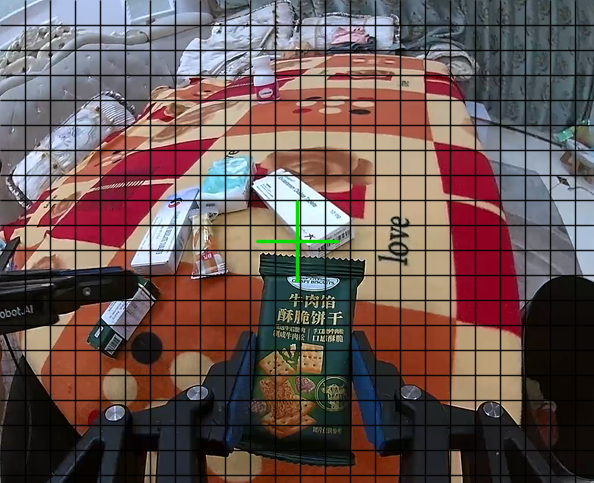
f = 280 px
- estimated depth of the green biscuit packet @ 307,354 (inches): 4
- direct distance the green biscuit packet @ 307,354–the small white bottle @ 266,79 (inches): 22
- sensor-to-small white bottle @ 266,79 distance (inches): 20
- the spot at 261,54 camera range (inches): 58
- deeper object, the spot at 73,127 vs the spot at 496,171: spot at 496,171
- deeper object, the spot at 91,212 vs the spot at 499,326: spot at 91,212
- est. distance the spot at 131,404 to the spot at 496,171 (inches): 57
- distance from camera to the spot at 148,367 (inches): 7
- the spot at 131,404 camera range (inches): 6
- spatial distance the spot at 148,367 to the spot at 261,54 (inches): 72
